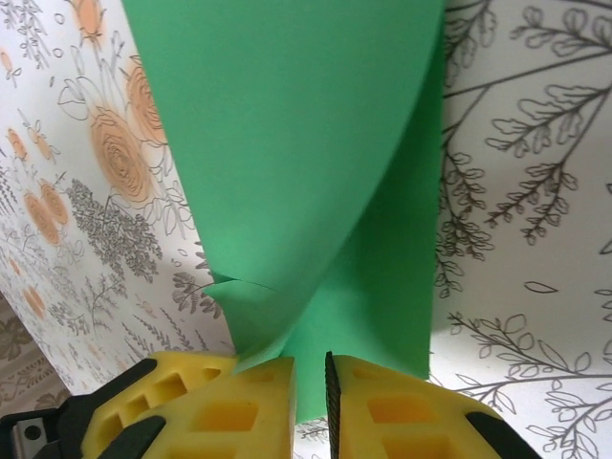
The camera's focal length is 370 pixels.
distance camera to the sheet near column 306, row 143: 9.5 cm
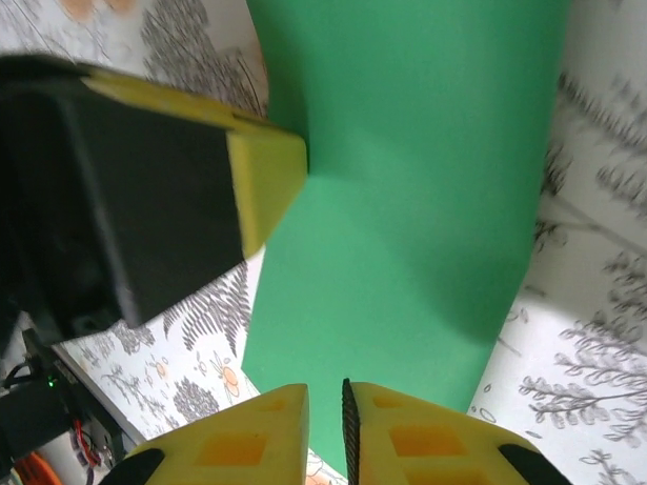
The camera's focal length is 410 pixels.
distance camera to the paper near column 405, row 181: 11.4 cm
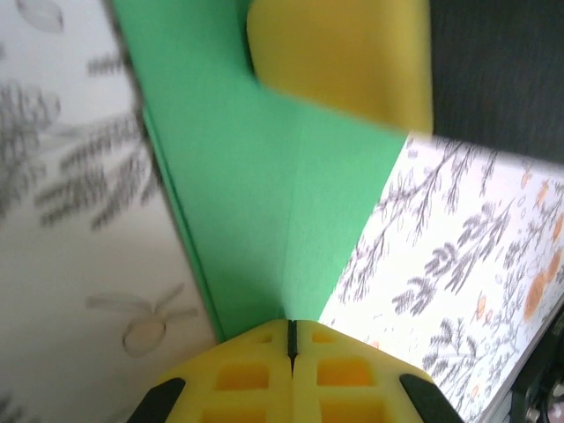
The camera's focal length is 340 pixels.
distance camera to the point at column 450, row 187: 13.9 cm
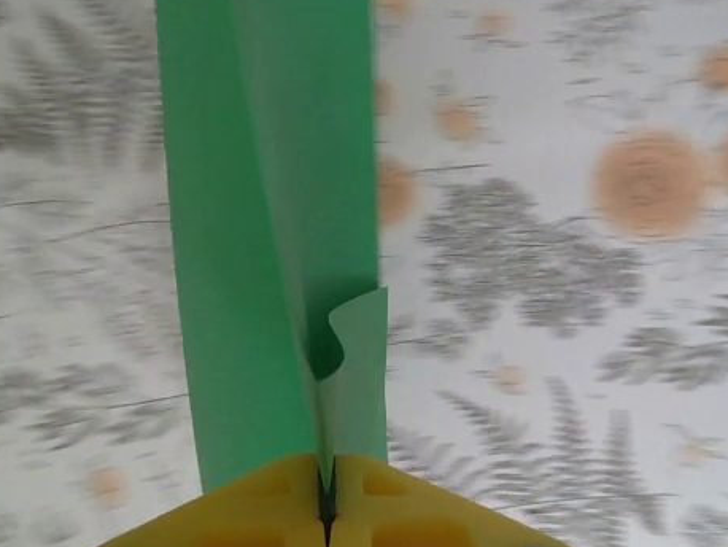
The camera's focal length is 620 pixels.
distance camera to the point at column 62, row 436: 26.1 cm
